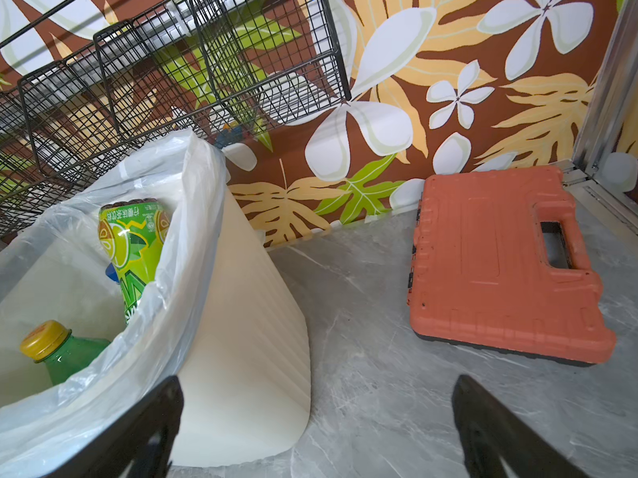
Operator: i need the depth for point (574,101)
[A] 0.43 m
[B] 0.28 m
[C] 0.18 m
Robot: A
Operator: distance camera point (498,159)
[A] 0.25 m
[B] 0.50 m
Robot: B
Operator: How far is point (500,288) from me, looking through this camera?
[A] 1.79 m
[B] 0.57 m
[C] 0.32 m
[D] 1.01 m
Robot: C
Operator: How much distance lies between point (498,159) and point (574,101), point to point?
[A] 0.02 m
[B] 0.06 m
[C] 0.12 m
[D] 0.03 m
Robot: C
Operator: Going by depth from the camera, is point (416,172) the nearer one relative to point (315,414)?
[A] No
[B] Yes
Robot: A
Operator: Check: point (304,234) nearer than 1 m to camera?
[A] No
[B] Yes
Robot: B
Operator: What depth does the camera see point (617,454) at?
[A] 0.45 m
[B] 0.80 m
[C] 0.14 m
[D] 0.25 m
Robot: D
